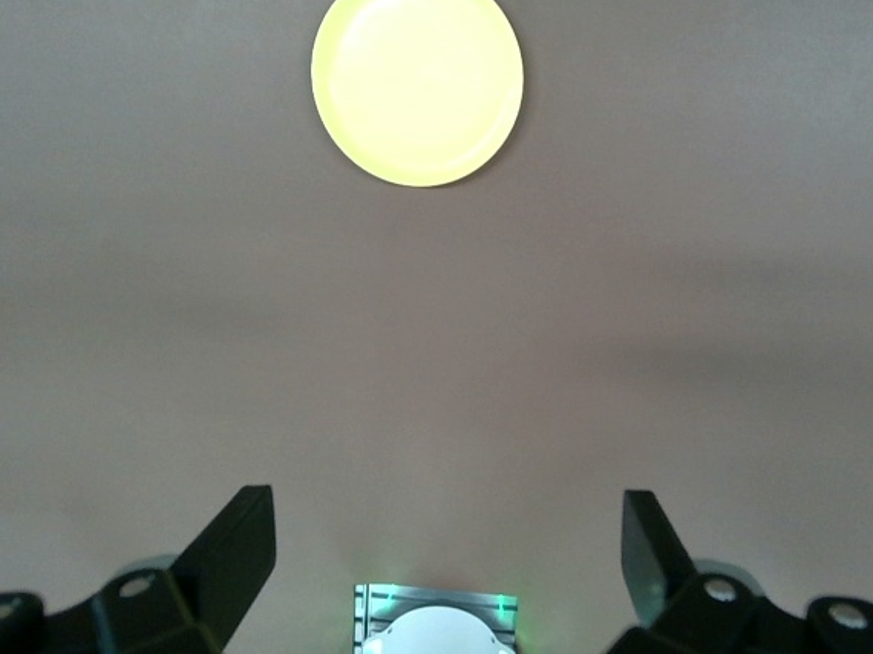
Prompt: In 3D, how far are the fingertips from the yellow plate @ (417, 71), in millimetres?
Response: 447 millimetres from the fingertips.

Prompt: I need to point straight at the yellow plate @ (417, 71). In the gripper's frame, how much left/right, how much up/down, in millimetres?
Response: You'd move 54 millimetres to the left and 210 millimetres up.

